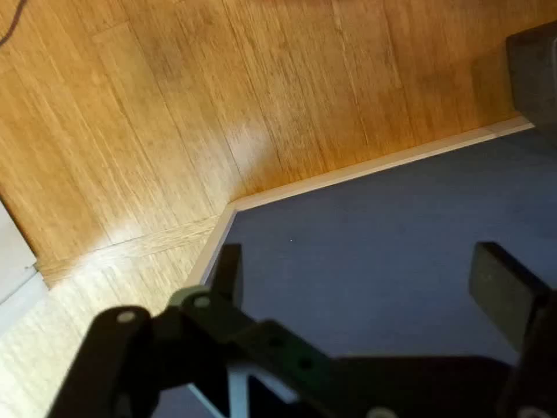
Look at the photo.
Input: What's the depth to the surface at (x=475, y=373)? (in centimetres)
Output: 9.0
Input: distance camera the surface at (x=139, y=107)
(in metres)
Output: 1.306
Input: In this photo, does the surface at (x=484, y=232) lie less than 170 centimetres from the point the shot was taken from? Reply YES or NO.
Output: YES
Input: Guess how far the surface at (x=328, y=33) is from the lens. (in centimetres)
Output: 115.1
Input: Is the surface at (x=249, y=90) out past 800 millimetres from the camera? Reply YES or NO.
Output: YES
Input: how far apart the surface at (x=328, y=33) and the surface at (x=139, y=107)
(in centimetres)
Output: 60.3
